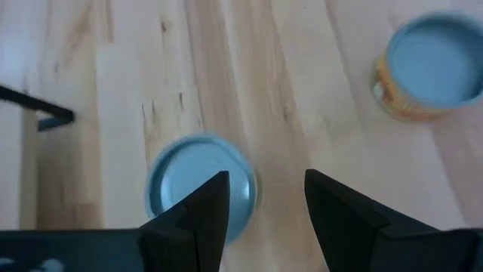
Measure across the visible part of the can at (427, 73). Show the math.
Actual size: about 7.0 cm
Edge pixels: (427, 15), (427, 120)
Size in pixels = 120 - 15 = 105 px
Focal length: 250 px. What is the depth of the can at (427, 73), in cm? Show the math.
Depth = focal length * actual size / size in pixels = 250 * 7.0 / 105 = 16.7 cm
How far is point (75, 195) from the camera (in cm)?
21.7
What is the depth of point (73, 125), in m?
0.23
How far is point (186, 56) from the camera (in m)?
0.23
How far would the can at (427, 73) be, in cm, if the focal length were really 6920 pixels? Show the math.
Depth = focal length * actual size / size in pixels = 6920 * 7.0 / 105 = 461.3 cm
